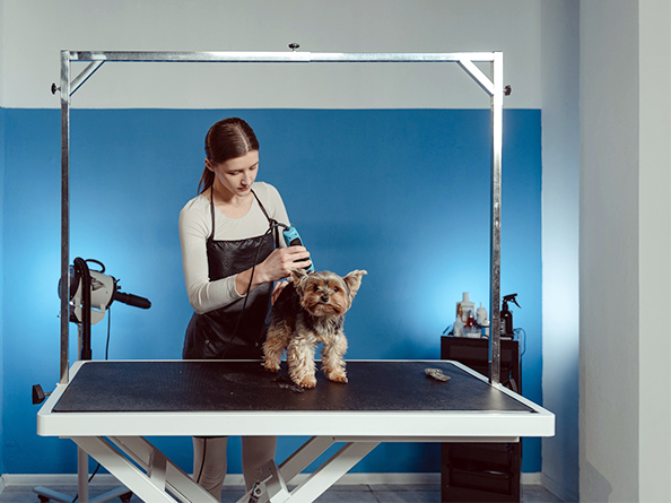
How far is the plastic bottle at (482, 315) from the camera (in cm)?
291.6
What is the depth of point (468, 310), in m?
2.95
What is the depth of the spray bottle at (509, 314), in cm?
285.0
